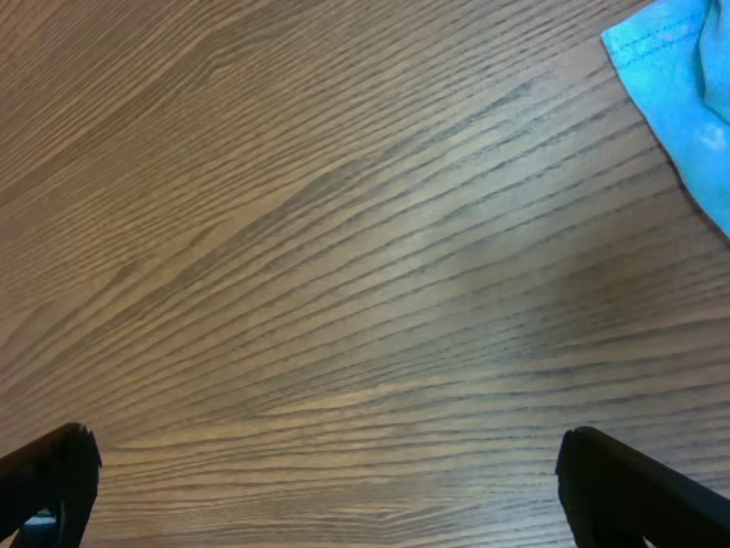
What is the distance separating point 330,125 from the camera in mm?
263

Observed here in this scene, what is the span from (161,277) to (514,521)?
0.253 metres

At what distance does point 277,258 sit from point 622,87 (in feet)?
0.618

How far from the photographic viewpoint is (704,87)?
0.199 m

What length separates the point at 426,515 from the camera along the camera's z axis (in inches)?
11.00

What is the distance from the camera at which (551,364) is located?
0.802ft

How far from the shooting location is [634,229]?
224 mm

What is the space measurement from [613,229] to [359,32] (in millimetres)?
154

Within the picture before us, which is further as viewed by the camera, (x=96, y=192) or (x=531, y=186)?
(x=96, y=192)

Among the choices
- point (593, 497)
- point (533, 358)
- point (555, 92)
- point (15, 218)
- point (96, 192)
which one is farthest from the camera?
point (15, 218)

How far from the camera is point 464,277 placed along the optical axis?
0.252 metres

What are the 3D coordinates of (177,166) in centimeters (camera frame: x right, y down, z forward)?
(-11.8, -6.7, 30.1)

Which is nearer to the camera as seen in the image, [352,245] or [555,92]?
[555,92]

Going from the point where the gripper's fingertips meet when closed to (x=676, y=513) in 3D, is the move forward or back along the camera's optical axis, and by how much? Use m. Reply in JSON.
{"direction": "back", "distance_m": 0.026}

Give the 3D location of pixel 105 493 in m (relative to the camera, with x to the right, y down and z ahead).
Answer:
(-0.203, 0.173, 0.370)

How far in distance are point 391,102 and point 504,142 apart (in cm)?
5.9

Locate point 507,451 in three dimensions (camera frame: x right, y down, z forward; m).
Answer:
(0.072, 0.091, 0.258)

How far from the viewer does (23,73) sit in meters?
0.333

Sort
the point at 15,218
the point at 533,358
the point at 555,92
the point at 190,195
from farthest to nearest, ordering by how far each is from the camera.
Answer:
the point at 15,218
the point at 190,195
the point at 533,358
the point at 555,92

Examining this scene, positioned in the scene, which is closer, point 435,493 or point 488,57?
point 488,57

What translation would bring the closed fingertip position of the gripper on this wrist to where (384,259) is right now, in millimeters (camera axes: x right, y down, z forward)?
(17, -42, 170)

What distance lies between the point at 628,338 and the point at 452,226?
94mm

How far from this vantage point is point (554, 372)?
0.802ft

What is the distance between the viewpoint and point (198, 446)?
330 millimetres

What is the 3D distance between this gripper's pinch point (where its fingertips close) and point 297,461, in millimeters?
227

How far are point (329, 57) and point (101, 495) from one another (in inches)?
14.32

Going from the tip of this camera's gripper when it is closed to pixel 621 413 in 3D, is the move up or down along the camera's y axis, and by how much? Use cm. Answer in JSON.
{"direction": "down", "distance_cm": 3.0}
